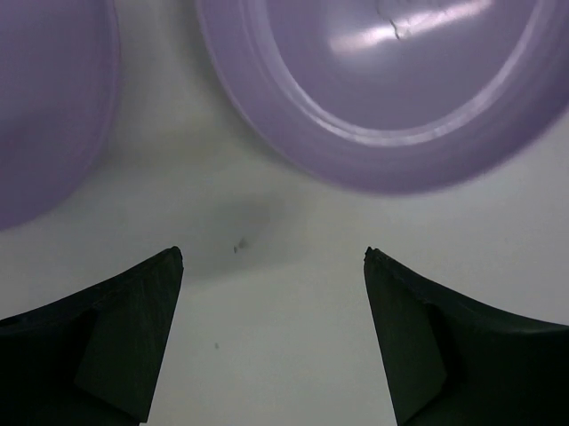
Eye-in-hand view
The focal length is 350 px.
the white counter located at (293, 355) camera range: 26.4 centimeters
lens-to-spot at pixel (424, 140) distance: 20.1 centimeters
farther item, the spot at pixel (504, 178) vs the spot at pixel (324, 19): the spot at pixel (504, 178)
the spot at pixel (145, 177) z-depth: 19.6 centimeters
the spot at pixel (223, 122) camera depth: 18.7 centimeters
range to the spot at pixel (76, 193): 19.6 centimeters
